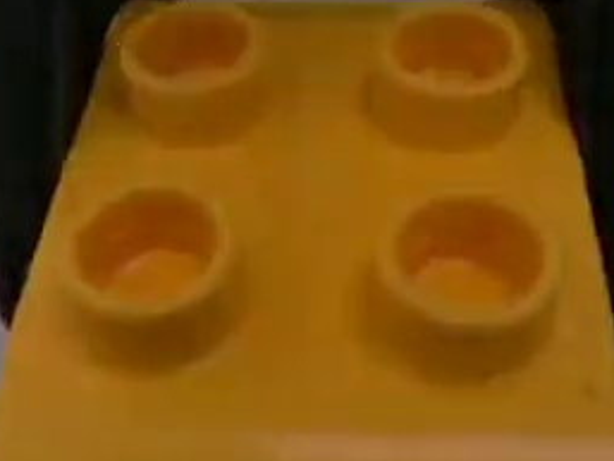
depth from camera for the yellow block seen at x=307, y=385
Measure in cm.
roughly 5.1 centimeters
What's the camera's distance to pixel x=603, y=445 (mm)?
roughly 49 millimeters
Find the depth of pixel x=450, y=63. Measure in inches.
roughly 2.7 inches
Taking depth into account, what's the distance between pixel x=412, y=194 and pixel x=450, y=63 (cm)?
roughly 1.3 centimeters
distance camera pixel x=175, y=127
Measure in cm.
roughly 6.2 centimeters
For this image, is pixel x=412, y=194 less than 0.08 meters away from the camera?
yes
